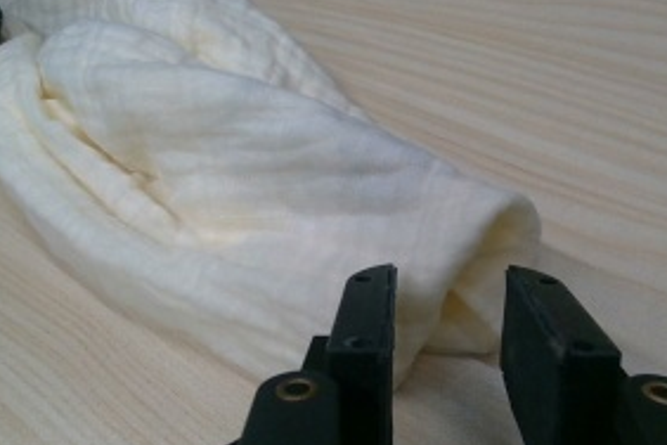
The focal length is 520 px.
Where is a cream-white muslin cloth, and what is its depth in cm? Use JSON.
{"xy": [209, 185], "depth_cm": 13.6}
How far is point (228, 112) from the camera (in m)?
0.130
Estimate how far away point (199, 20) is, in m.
0.175
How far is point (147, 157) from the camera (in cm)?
14.9
